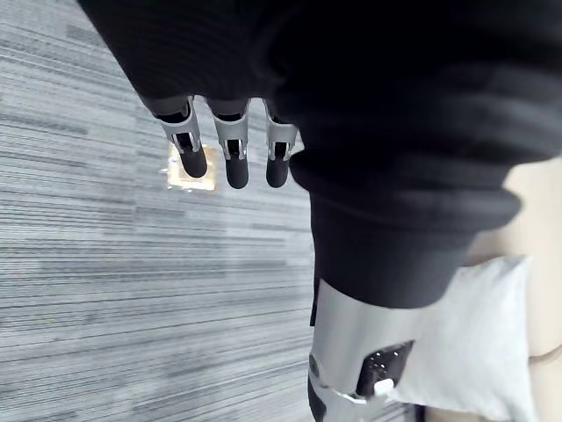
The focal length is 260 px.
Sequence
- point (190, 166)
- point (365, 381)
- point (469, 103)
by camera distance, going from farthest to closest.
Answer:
point (190, 166), point (365, 381), point (469, 103)

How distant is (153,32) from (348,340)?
90mm

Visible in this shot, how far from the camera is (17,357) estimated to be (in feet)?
1.302

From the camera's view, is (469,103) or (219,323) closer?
(469,103)

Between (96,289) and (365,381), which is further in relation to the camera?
(96,289)

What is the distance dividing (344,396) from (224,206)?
552 mm

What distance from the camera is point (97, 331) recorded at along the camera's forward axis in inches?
17.87

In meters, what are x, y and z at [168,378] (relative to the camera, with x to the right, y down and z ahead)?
(-0.223, 0.297, 0.495)

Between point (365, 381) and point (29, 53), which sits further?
point (29, 53)

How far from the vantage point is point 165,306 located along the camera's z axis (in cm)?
51.2

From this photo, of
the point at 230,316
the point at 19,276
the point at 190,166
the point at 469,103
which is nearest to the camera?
the point at 469,103

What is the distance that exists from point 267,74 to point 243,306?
580 millimetres

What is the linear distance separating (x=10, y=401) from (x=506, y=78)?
0.635 metres

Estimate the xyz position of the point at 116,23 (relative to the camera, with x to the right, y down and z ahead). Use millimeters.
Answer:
(-40, -45, 61)

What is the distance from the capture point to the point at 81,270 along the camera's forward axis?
1.491ft

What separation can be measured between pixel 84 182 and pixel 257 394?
54.1 centimetres

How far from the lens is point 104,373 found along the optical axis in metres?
0.449

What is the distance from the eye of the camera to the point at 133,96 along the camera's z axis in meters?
0.531

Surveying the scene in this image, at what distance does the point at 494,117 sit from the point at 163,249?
561 millimetres

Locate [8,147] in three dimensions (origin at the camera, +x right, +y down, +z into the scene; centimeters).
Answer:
(-45.3, -11.5, 42.7)

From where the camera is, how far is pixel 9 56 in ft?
1.436

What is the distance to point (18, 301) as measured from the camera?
0.408m

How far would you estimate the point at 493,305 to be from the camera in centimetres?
63.7
